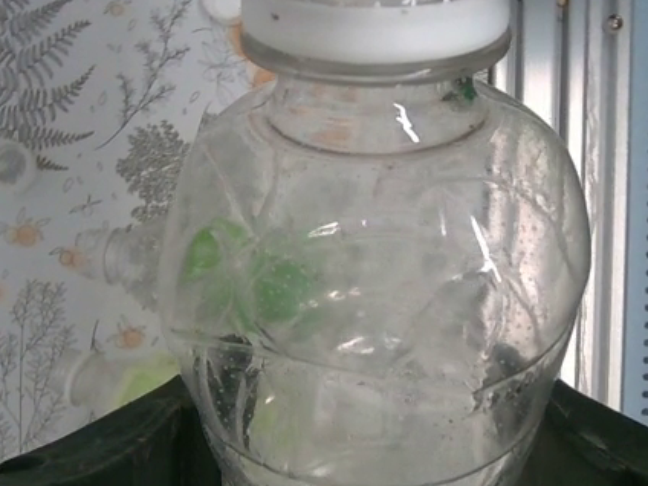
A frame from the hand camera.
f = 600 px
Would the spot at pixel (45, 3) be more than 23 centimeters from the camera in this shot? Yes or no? yes
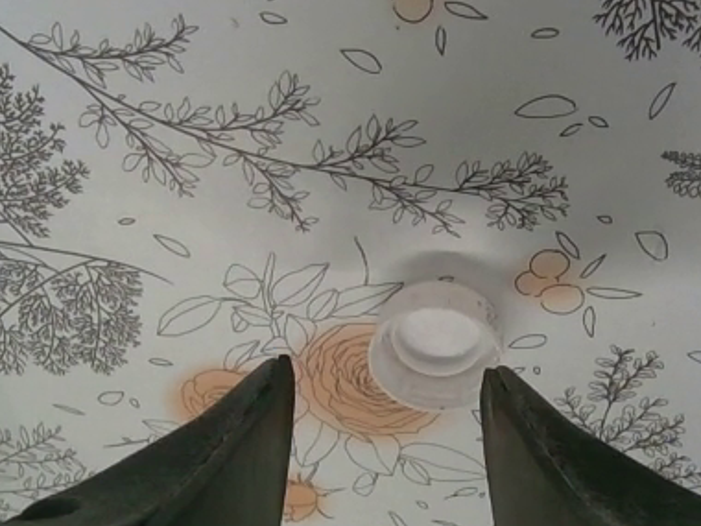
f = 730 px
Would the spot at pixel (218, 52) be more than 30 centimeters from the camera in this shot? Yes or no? no
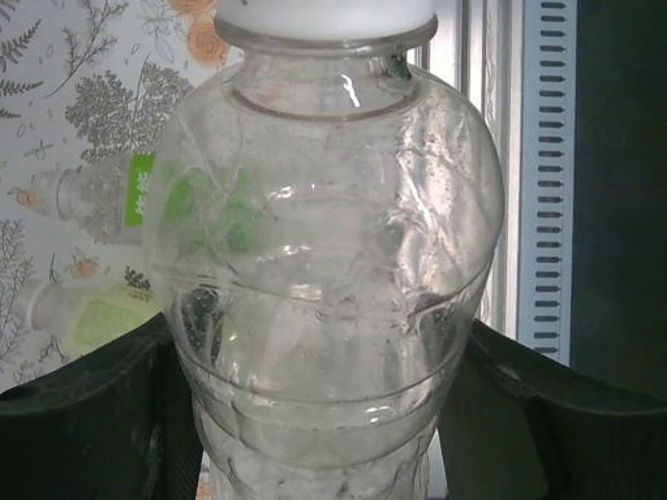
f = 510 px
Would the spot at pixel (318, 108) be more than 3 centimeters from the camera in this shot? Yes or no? yes
